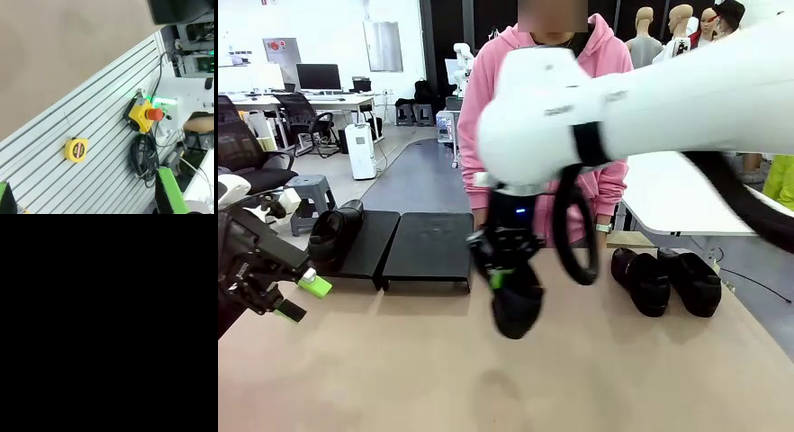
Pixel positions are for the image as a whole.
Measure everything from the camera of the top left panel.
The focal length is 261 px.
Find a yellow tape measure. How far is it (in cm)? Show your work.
Pixel: (76, 149)
Opposite edges: (74, 161), (76, 138)
Span in pixels = sqrt((76 - 74)^2 + (161 - 138)^2) = 23 px
Physical span ≈ 5.9 cm
Distance from the camera = focal length * physical span / span in pixels = 261 * 5.9 / 23 = 67.0 cm
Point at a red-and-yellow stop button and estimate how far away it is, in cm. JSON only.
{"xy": [146, 115], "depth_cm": 76.1}
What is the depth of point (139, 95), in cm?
82.8
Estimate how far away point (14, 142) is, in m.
0.537
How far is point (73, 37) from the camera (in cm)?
44.9
